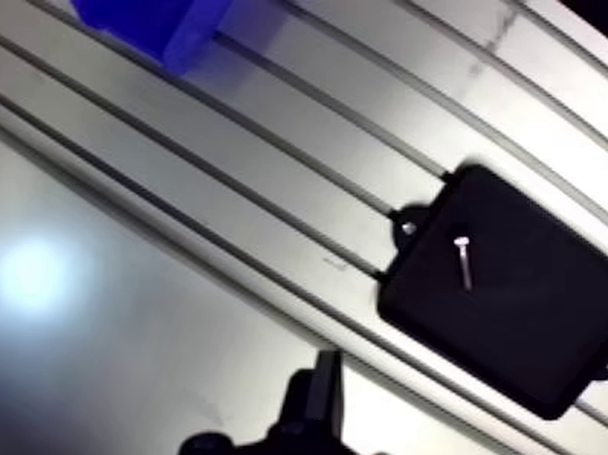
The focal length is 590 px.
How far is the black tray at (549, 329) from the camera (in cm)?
50.1
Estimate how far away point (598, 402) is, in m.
0.519
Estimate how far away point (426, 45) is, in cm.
42.9
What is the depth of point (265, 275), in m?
0.499
